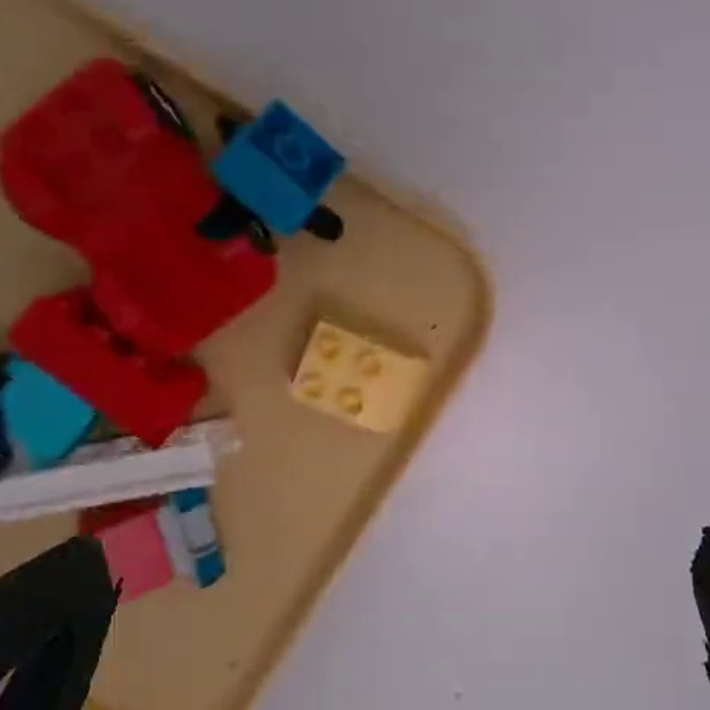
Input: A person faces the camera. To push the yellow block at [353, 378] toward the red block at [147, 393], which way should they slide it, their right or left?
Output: Right.
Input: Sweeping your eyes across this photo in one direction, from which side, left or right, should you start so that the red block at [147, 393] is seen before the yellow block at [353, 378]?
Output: Left.
